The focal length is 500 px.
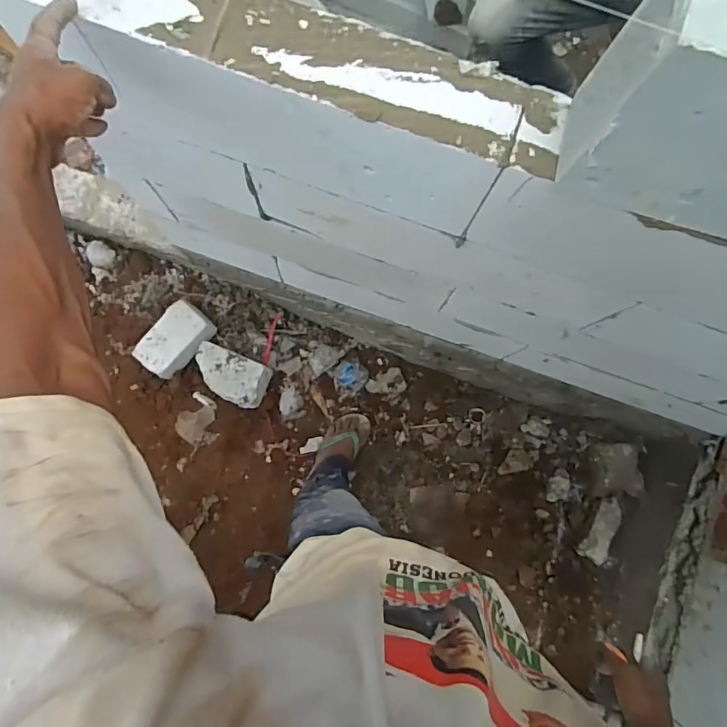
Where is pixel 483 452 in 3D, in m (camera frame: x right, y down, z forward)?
(0.366, 0.272, 1.538)

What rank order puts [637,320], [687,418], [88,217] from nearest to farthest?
[637,320], [687,418], [88,217]

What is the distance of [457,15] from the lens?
147.8 cm

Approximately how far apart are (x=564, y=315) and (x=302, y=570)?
0.61 metres

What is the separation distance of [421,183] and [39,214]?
40.6 centimetres

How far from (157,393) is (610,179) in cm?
128.1

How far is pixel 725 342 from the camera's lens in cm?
75.5

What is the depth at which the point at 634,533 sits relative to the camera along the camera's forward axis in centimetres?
150.1

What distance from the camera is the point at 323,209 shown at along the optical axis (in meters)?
0.79

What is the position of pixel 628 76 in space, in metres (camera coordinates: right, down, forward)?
(0.205, -0.223, 0.392)

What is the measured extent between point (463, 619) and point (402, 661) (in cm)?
9.3

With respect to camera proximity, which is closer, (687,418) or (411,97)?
(411,97)

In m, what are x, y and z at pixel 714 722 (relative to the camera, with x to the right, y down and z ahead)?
(0.748, 0.764, 1.075)

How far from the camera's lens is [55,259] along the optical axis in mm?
386

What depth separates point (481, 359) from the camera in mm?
1334

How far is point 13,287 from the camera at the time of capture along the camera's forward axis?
1.140ft

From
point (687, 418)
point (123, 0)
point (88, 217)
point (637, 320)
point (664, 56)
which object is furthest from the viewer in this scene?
point (88, 217)

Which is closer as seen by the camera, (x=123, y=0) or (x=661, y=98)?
(x=661, y=98)

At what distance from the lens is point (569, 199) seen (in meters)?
0.54

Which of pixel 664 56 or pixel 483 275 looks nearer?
pixel 664 56

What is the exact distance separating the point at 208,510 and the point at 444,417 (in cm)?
72.9

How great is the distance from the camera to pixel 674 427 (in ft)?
4.38

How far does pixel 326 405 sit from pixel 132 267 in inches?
28.28
